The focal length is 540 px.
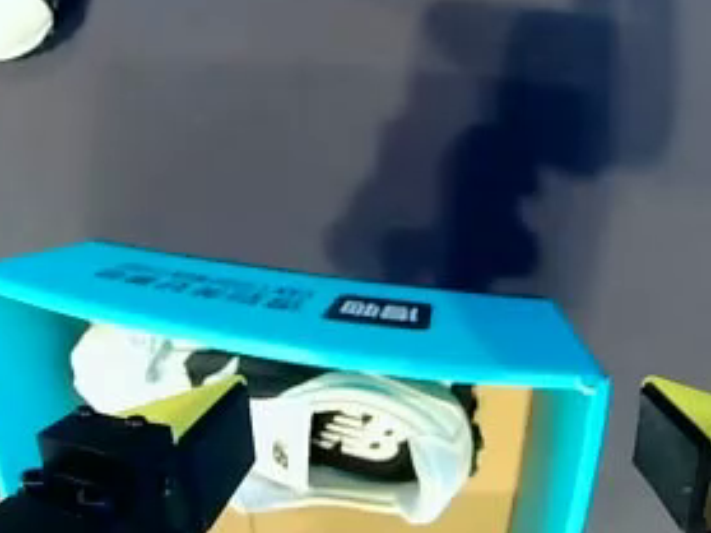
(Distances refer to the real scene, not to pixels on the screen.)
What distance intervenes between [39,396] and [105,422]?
34.7cm

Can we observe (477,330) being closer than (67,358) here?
Yes

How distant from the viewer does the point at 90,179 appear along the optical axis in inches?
15.83

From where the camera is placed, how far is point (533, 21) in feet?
1.050

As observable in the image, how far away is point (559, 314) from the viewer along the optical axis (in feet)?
1.037

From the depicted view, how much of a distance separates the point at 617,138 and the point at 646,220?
0.198ft

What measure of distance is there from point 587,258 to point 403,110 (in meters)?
0.160

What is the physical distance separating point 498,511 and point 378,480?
13.1 cm

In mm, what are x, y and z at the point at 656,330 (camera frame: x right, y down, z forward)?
(211, 52, 341)

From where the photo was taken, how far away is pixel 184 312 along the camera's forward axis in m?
0.270

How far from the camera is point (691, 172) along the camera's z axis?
1.041ft

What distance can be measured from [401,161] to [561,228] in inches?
4.61

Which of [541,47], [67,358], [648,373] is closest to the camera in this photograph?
[541,47]

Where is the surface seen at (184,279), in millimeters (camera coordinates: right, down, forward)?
(-110, 11, 335)

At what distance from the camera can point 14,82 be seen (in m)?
0.406

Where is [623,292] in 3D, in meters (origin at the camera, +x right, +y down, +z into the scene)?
(0.183, 0.022, 0.341)

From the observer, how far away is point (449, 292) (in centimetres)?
36.2

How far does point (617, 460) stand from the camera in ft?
1.189

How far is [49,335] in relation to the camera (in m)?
0.372

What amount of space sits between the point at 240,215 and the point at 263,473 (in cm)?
17.8

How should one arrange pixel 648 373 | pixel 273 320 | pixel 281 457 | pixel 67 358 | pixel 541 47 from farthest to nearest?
1. pixel 67 358
2. pixel 648 373
3. pixel 541 47
4. pixel 281 457
5. pixel 273 320

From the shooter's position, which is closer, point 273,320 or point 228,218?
point 273,320

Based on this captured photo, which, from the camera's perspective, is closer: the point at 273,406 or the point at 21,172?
the point at 273,406
